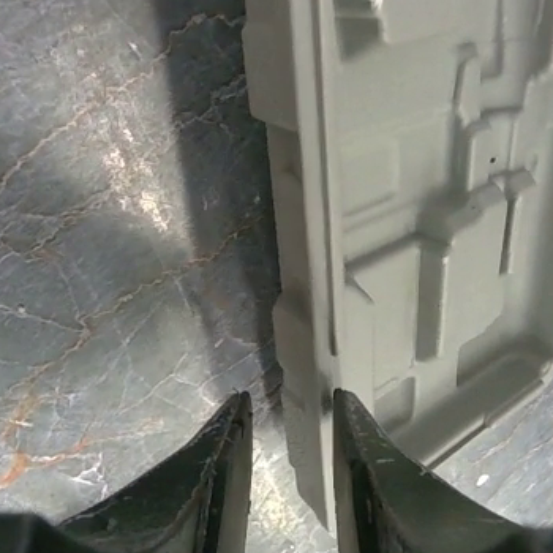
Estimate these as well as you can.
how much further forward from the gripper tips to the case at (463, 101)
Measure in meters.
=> 0.070 meters
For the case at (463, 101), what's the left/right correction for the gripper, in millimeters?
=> Right 46 millimeters
